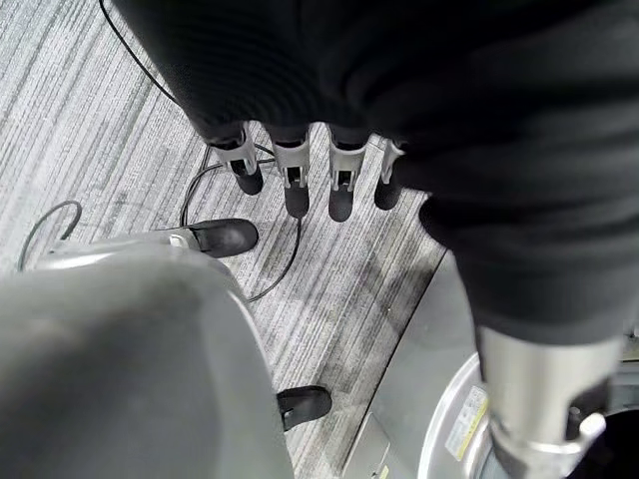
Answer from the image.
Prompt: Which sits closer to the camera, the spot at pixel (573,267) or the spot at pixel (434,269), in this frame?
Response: The spot at pixel (573,267), it seems.

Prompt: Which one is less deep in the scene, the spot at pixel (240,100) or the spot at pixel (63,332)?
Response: The spot at pixel (240,100) is nearer the lens.

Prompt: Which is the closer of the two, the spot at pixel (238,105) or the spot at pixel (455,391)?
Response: The spot at pixel (238,105) is closest.

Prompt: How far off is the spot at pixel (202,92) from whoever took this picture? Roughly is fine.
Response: It's 8 cm away.

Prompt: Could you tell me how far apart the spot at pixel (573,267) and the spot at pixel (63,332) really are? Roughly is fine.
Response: 15 cm

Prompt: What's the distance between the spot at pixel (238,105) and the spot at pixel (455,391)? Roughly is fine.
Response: About 45 cm apart.

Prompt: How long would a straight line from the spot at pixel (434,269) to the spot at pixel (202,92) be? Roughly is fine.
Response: Looks like 58 cm.

